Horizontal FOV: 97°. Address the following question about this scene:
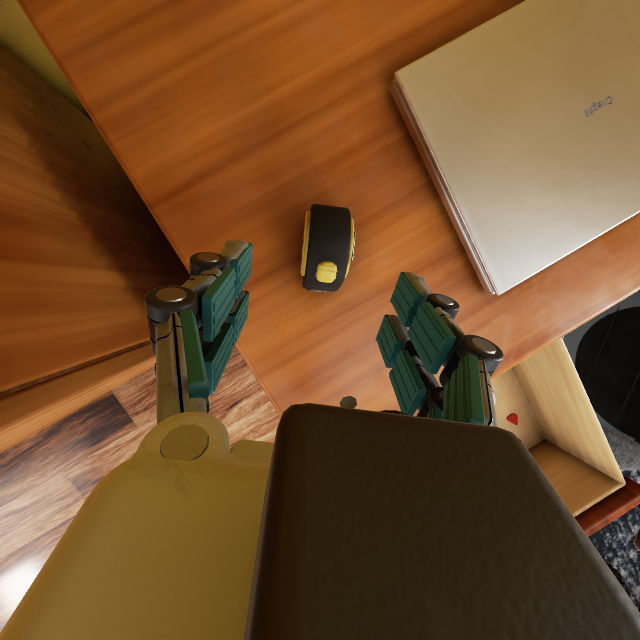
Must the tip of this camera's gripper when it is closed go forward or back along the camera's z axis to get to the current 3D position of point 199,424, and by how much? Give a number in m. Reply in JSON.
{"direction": "back", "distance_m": 0.096}

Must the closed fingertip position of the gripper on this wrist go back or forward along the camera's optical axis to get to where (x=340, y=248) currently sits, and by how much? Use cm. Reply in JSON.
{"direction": "forward", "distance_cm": 6.1}

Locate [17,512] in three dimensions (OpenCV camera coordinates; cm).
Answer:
(-108.7, 69.2, 101.0)

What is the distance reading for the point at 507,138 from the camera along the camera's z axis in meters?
0.260

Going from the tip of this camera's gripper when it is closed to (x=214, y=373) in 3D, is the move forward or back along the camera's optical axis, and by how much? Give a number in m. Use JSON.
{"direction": "back", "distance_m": 0.036}

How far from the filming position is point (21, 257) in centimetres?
19.8

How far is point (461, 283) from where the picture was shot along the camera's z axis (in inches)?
11.57

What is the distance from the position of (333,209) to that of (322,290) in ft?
0.227

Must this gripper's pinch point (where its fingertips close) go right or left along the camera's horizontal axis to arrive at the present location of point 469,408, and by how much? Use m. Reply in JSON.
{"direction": "right", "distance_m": 0.039}

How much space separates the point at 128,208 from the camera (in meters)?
0.431

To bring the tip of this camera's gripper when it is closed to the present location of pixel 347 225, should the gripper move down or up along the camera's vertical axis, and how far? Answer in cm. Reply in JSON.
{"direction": "up", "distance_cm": 6.6}

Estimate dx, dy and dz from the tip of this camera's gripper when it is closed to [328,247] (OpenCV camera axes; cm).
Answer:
(0.6, -4.8, 6.0)

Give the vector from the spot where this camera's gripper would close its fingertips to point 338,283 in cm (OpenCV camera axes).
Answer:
(1.5, -2.4, 7.9)

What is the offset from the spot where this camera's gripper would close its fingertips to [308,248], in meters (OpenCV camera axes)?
(-0.009, -0.048, 0.061)

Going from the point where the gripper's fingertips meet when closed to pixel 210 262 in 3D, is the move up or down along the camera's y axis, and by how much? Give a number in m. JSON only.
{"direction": "up", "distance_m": 0.018}

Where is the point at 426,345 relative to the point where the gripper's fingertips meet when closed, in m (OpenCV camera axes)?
(0.044, 0.016, -0.034)

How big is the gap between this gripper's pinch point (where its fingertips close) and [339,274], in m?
0.077

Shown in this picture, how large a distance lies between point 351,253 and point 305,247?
3.6 cm

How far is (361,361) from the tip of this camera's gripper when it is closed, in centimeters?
15.6
